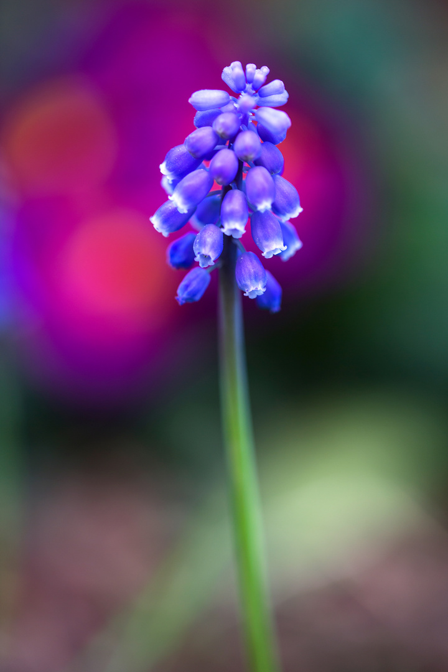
Question: Give your best guess for how wide the flower cluster is. In centimetres, please.
Answer: I'd put it at 1.7 centimetres.

Question: What is the longest dimension of the flower cluster in centimetres?
Answer: I make the flower cluster about 3.0 centimetres.

Question: How far off is the bell-shaped floret at <267, 233> from the purple flower bud at <234, 213> in centimetres?
Answer: Just about 0.8 centimetres.

